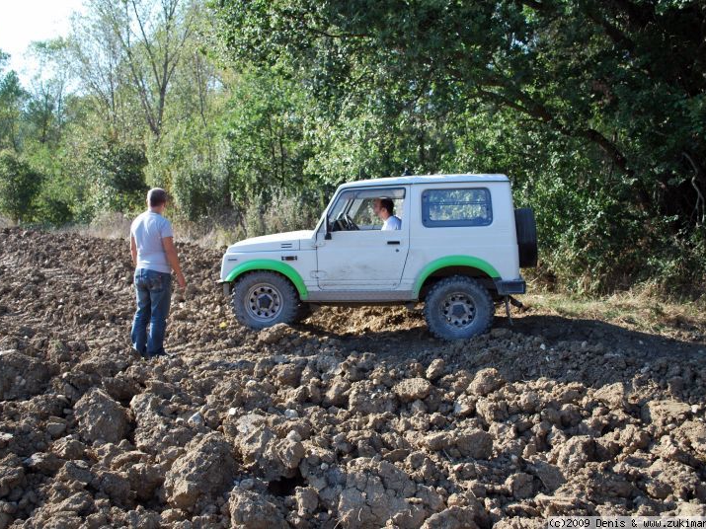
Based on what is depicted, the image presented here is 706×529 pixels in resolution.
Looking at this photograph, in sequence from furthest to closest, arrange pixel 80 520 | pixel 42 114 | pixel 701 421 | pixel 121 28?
pixel 42 114 > pixel 121 28 > pixel 701 421 > pixel 80 520

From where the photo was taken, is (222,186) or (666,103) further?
(222,186)

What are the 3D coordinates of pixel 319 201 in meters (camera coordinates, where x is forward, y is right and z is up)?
(16.81, -0.80, 1.49)

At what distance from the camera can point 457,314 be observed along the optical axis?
8.27 m

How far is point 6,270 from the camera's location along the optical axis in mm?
12916

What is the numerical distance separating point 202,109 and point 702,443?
29.2 metres

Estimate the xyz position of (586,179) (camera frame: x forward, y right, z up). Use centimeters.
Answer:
(1144, 376, 138)

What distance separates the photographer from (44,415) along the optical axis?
19.6ft

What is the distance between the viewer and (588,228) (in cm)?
1102

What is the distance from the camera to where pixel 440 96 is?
10.5 metres

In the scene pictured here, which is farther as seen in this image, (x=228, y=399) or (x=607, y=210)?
(x=607, y=210)

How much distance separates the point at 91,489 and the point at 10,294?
729 centimetres

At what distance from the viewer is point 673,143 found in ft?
33.0

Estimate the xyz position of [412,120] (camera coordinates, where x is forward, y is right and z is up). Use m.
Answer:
(11.18, 0.93, 2.27)

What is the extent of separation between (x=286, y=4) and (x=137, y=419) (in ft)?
25.0

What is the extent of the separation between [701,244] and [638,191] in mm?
1340

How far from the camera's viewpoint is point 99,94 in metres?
34.3

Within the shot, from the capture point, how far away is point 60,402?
6222mm

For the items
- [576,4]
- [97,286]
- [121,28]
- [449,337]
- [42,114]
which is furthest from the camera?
[42,114]

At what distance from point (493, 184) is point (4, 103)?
4301cm

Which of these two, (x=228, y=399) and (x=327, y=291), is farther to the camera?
(x=327, y=291)

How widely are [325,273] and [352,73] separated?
170 inches

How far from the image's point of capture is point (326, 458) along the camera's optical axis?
5.28 m
